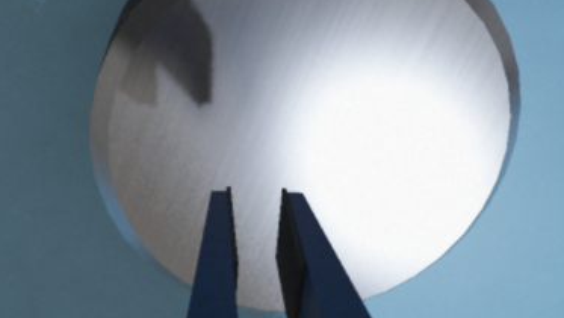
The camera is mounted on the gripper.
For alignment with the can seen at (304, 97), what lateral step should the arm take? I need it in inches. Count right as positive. 0.4
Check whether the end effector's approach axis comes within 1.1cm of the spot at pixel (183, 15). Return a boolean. false
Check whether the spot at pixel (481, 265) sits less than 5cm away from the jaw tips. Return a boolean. false
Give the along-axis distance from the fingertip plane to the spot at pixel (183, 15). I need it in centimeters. 2.8
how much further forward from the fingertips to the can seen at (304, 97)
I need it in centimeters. 2.8
